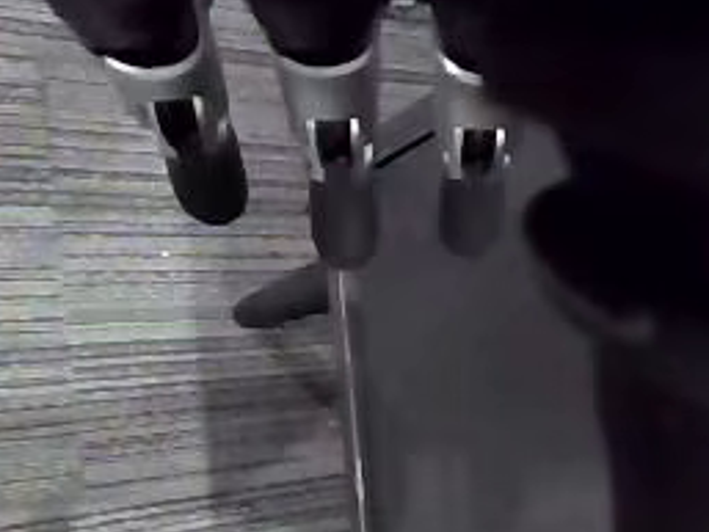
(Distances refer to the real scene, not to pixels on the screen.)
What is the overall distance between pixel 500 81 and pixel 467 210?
0.09 m

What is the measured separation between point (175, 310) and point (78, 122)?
0.436 feet

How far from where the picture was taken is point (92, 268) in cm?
55.7

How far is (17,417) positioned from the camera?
529mm

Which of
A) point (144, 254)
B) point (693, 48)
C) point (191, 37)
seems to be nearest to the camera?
point (693, 48)

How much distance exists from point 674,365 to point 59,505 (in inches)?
20.67

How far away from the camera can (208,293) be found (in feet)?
1.90

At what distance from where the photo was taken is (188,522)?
0.55 m

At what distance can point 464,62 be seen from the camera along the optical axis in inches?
3.64

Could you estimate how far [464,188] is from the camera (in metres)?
0.16

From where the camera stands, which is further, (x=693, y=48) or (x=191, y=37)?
(x=191, y=37)

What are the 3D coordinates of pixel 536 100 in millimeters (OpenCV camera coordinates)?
(17, -15, 77)

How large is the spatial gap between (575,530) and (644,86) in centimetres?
24.9

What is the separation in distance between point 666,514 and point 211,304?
51.9 centimetres

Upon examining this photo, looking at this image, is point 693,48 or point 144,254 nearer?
point 693,48

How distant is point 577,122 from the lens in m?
0.07

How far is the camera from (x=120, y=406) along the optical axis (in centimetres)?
54.9

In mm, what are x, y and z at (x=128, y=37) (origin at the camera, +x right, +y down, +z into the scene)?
(-29, -29, 115)

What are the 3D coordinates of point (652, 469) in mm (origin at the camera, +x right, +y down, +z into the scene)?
(29, 20, 77)

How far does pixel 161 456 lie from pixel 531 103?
517 mm

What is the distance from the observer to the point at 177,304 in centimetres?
57.2

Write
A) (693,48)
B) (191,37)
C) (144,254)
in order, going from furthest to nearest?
(144,254)
(191,37)
(693,48)
